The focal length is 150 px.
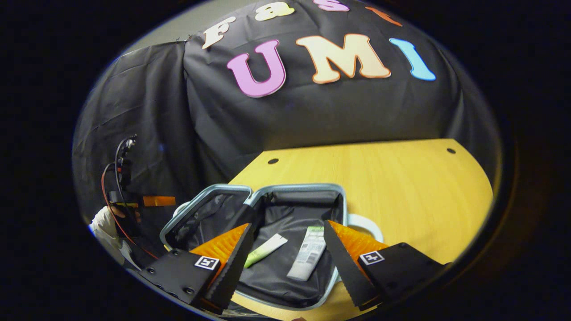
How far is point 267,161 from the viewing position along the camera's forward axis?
67.1 centimetres

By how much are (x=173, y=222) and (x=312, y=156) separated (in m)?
0.610

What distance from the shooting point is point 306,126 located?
61.7cm

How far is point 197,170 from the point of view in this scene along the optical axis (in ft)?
2.520

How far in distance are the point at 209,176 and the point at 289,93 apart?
749 mm

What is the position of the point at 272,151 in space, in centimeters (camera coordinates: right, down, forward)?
(-6.7, -7.8, 74.2)

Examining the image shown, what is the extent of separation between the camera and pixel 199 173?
775 mm

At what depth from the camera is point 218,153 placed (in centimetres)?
83.1

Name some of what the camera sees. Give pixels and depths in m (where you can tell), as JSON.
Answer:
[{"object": "slim green-and-white tube", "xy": [266, 249], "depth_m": 0.253}, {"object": "white sleeve", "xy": [107, 227]}, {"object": "wider white tube", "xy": [308, 254], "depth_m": 0.215}]

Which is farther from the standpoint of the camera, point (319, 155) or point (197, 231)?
point (319, 155)

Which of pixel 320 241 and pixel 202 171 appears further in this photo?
pixel 202 171

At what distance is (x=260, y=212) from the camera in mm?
348

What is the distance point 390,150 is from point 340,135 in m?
0.243

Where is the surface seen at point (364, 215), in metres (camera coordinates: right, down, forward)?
(0.190, 0.139, 0.287)

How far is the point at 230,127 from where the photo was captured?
71.6 centimetres

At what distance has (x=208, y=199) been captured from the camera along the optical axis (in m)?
0.431

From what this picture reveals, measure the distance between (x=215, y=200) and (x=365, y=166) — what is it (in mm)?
542

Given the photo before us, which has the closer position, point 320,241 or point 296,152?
point 320,241
